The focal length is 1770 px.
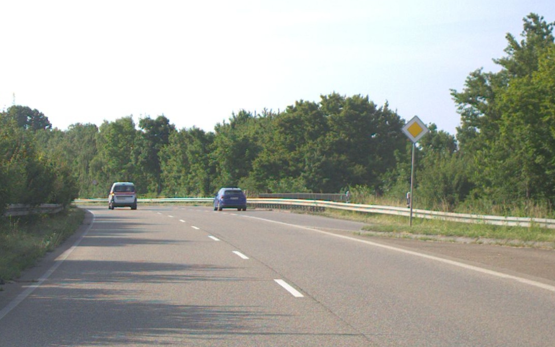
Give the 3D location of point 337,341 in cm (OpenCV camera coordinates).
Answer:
(56, 155, 1648)

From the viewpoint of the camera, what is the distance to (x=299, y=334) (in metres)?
17.2

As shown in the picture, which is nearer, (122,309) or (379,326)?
(379,326)

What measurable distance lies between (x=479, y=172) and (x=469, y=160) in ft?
2.23

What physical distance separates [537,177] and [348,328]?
171 ft

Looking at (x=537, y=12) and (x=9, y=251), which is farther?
(x=537, y=12)

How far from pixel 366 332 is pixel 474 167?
63.6m

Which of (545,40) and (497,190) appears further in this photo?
(497,190)

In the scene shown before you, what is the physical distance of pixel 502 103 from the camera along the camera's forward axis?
68412mm

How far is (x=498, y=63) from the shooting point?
70.2 metres

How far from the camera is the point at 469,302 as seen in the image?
21.7 m

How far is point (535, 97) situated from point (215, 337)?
161 feet

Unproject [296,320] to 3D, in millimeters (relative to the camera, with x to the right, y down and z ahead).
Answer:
(198, 1545, 18641)

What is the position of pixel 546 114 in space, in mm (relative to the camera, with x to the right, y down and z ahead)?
(9731, -2125, 64650)

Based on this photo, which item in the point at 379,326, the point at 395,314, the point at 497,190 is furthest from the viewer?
the point at 497,190

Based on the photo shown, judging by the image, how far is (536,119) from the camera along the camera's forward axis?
64.8 meters

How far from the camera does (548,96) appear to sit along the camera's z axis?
211ft

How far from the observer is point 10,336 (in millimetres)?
16734

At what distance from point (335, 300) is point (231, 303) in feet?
4.55

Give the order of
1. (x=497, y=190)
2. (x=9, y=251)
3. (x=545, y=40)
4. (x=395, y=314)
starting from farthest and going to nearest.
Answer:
(x=497, y=190), (x=545, y=40), (x=9, y=251), (x=395, y=314)

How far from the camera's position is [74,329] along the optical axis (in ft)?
57.6

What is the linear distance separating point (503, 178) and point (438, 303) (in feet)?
192

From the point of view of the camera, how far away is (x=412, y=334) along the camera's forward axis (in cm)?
1715
